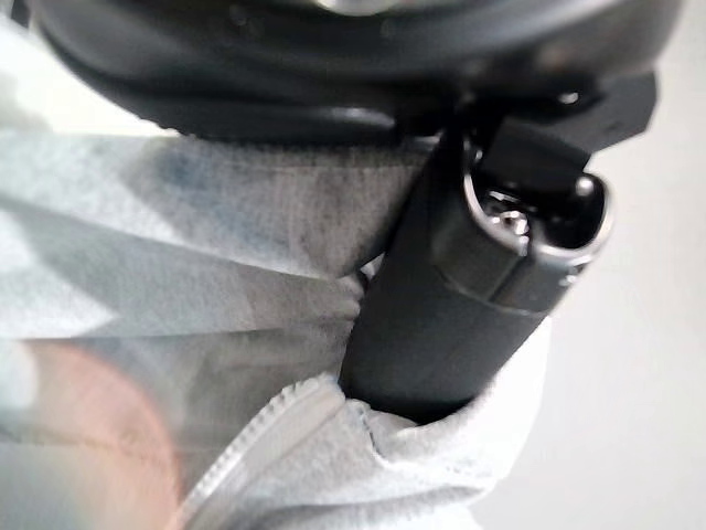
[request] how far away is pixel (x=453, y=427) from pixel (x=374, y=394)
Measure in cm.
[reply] 1.8
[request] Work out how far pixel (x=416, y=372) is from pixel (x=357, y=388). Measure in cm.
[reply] 1.5
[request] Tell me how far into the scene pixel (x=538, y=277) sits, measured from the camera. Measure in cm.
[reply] 5.7
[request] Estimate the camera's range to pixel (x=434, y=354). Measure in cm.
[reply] 7.0
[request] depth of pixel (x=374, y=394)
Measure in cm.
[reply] 7.4
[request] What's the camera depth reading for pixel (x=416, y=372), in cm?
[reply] 7.1
